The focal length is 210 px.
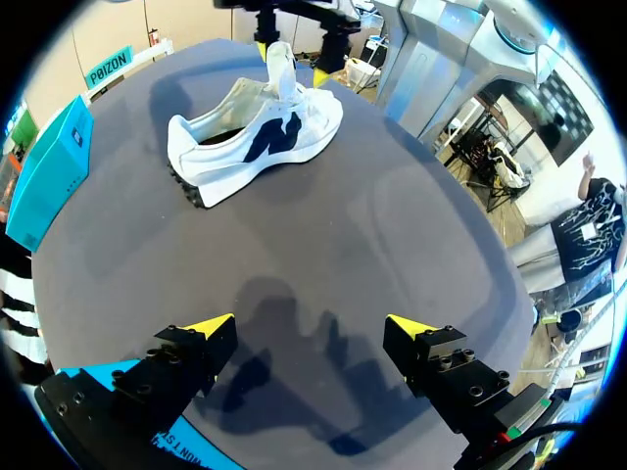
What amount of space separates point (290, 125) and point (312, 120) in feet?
0.152

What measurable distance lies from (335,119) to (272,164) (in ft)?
0.411

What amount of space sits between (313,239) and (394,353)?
185 mm

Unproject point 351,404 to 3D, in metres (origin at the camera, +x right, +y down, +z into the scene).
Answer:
(0.049, 0.204, 0.192)

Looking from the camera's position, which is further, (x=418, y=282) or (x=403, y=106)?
(x=403, y=106)

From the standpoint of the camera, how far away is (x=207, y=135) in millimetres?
228

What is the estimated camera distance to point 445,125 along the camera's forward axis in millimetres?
588

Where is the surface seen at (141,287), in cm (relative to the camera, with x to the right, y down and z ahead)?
(-22.5, 6.3, 20.0)

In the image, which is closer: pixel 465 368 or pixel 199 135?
pixel 465 368

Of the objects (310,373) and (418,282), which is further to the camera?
(418,282)

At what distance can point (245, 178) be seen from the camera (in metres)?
0.258

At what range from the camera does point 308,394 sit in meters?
0.192

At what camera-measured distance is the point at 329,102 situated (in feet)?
0.891

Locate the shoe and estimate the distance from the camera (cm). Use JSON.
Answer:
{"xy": [256, 137], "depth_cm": 21.5}

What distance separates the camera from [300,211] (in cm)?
27.3

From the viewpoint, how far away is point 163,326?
190 millimetres

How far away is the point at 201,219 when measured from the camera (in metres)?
0.247

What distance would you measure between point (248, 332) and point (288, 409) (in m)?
0.108
